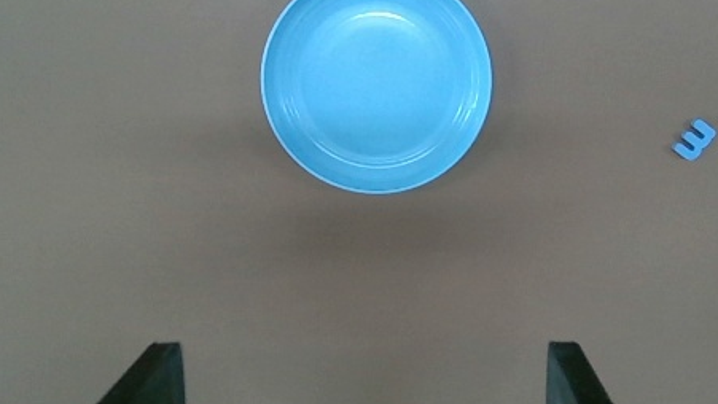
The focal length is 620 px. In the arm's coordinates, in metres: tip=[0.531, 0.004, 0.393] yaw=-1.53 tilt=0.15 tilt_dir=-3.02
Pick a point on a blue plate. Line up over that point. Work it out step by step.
Blue plate: at (374, 77)
Spot straight below the gripper: (388, 90)
Offset right in the picture ≈ -0.012 m
Offset up in the picture ≈ 0.011 m
Picture right, in the arm's axes = (cos(yaw), sin(yaw)) = (cos(-1.53), sin(-1.53)) = (0.041, -0.999)
Picture up, in the arm's axes = (-sin(yaw), cos(yaw)) = (0.999, 0.041)
Move = offset right * picture right + offset up * picture up = -0.012 * (0.041, -0.999) + 0.011 * (0.999, 0.041) = (0.010, 0.012) m
Goal = tip + move = (0.531, 0.004) + (0.010, 0.012) = (0.541, 0.016) m
Distance to move = sqrt(0.010^2 + 0.012^2) = 0.016 m
Already lined up (within 0.02 m)? 0.016 < 0.02, so yes
